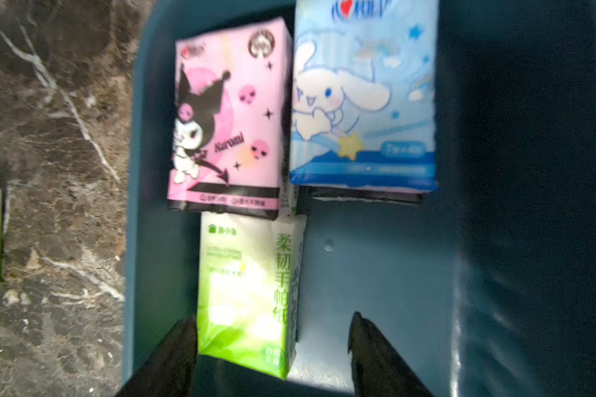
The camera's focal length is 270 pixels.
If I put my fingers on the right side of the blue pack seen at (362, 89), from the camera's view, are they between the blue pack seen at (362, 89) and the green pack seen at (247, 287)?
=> No
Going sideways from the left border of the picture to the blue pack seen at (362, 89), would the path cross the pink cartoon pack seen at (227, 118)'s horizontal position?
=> Yes
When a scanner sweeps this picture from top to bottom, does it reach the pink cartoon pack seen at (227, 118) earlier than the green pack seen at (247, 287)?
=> Yes
